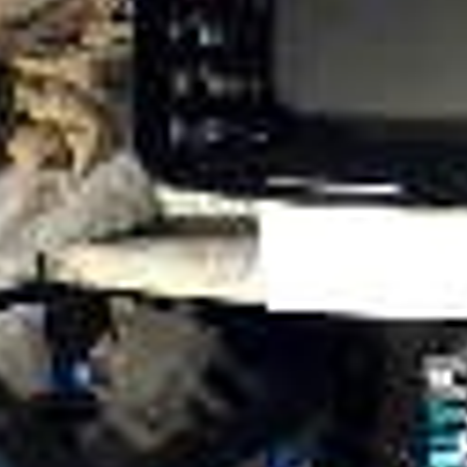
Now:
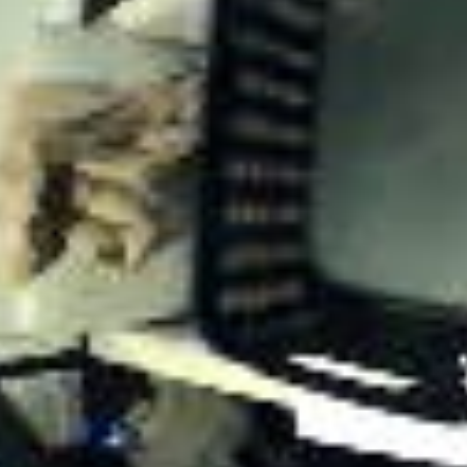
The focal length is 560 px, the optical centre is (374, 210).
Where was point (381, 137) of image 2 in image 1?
out of view
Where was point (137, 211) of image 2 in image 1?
[82, 109]
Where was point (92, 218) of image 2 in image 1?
[36, 121]
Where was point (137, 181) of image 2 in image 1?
[80, 78]
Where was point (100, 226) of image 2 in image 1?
[44, 129]
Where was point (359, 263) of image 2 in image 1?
[329, 92]
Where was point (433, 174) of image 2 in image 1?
out of view
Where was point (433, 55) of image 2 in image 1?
out of view
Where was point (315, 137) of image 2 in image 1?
out of view
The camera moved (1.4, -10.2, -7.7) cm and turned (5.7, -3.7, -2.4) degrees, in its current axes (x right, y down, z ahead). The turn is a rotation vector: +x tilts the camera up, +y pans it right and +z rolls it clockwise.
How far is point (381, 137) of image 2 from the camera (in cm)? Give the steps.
In image 1: out of view, so can't triangulate
Depth ≈ 51.9 cm
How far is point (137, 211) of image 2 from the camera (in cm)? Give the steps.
In image 1: (82, 109)
Lens distortion: too large to triangulate
Depth ≈ 100.0 cm
